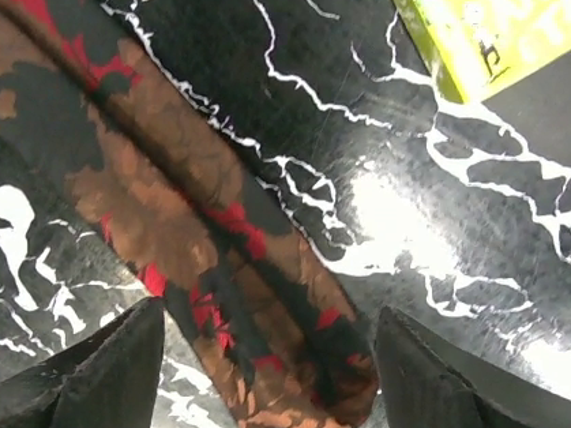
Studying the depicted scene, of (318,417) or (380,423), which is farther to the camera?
(380,423)

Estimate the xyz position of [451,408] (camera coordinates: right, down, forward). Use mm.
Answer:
(27, 32, 87)

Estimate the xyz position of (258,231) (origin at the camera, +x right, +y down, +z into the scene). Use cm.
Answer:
(-1.0, 0.6, 18.9)

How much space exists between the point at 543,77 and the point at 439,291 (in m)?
0.084

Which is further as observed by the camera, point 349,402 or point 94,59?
point 349,402

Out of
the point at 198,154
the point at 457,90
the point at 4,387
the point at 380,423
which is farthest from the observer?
the point at 380,423

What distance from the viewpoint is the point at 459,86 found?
0.160 metres

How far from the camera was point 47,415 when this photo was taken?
0.242 feet

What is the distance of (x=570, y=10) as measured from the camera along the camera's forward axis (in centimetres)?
15.2

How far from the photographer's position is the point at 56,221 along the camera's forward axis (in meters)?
0.192

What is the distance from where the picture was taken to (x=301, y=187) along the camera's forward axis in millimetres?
192

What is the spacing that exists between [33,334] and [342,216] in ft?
0.427

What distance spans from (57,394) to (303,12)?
13.8 centimetres

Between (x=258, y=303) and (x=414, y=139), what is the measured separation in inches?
3.22

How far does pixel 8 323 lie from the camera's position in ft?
0.669

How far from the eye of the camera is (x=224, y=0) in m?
0.172

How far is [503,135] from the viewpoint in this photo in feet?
0.622

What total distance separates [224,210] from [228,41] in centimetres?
5.6

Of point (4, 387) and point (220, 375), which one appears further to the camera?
point (220, 375)

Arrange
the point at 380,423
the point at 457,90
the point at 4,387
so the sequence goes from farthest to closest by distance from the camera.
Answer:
the point at 380,423, the point at 457,90, the point at 4,387

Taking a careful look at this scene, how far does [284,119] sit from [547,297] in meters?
0.125

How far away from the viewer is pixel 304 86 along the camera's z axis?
182 millimetres

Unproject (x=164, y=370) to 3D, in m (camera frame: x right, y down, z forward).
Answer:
(-0.050, 0.064, 0.213)
